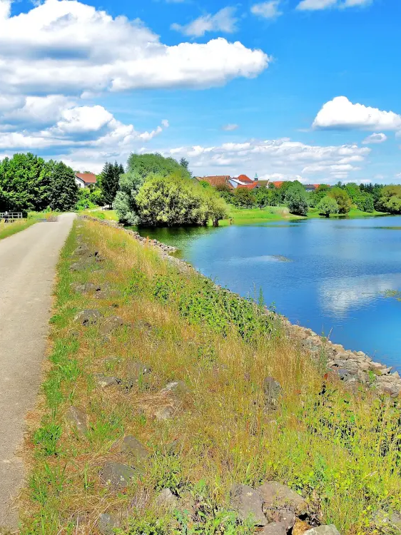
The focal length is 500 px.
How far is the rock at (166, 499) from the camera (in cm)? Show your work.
Edge pixels: (156, 498), (177, 498)
Real size ≈ 21.6 cm
Size in the image = 177 - 156 = 21 px
Distance = focal length × real size / size in the image = 500 × 21.6 / 21 = 514.3 cm
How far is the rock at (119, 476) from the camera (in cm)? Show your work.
Edge pixels: (101, 469), (131, 480)
Real size ≈ 33.9 cm
Size in the image = √((131 - 101)² + (480 - 469)²) = 32 px
Distance = focal length × real size / size in the image = 500 × 33.9 / 32 = 529.7 cm
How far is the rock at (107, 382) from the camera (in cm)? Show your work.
Edge pixels: (97, 384), (120, 378)
Real size ≈ 36.3 cm
Size in the image = √((120 - 97)² + (384 - 378)²) = 24 px
Distance = focal length × real size / size in the image = 500 × 36.3 / 24 = 756.2 cm
